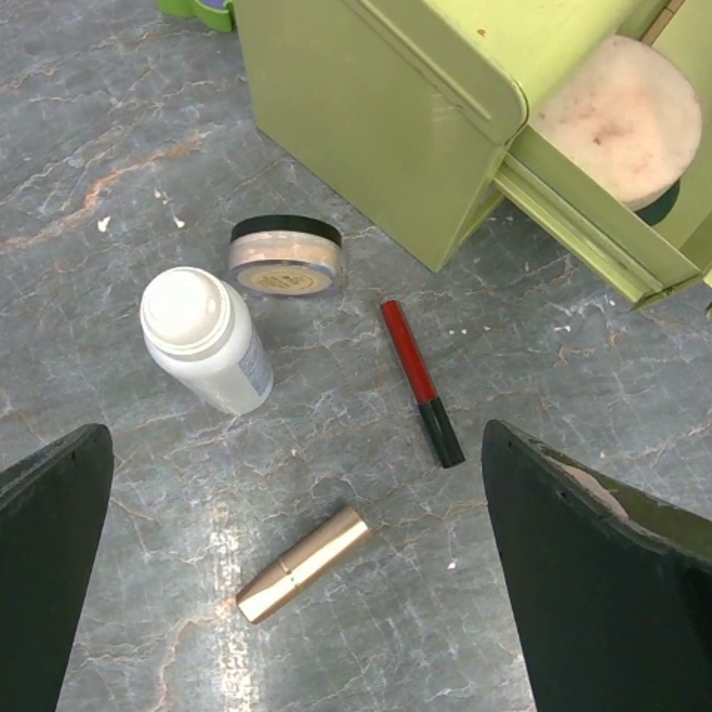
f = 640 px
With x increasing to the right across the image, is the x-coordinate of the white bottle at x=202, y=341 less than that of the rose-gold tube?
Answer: Yes.
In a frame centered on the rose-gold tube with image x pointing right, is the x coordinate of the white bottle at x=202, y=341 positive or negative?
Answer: Negative.
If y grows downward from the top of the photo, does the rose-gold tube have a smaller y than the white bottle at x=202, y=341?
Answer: No.
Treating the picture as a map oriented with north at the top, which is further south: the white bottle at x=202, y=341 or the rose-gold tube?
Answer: The rose-gold tube.
